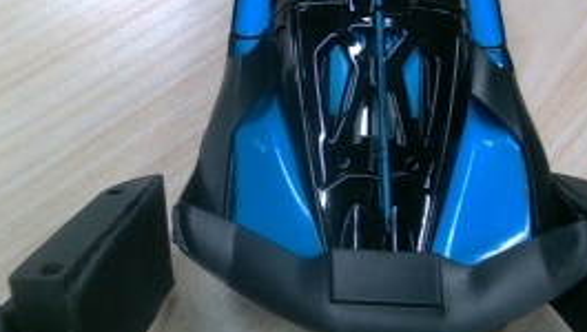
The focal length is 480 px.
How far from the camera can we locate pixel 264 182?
0.078 m

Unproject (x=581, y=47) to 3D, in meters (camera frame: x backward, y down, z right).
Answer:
(-0.136, -0.034, 0.083)

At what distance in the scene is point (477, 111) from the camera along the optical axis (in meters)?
0.084

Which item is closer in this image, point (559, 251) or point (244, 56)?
point (559, 251)

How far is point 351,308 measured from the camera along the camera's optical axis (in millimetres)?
74

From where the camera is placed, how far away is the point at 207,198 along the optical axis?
76mm

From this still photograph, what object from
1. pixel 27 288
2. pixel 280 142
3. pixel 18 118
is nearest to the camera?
pixel 27 288

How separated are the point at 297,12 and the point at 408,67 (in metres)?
0.023

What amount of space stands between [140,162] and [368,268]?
6.8 cm

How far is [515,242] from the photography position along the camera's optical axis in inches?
2.87

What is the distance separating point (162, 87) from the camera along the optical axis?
13.0 cm

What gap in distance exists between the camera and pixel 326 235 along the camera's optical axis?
0.245 feet

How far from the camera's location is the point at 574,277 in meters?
0.068

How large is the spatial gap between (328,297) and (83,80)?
0.095 meters

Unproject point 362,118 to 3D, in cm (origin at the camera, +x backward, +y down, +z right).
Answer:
(-8.2, -0.8, 1.2)

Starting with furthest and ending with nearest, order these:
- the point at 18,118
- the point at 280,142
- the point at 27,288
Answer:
the point at 18,118 → the point at 280,142 → the point at 27,288

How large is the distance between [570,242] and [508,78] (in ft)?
0.110

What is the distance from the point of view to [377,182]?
78mm

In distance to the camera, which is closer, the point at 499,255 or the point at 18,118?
the point at 499,255

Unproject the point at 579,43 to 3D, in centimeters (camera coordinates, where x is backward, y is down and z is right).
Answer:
(-13.7, -3.6, 8.3)

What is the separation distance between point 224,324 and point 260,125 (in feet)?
0.150
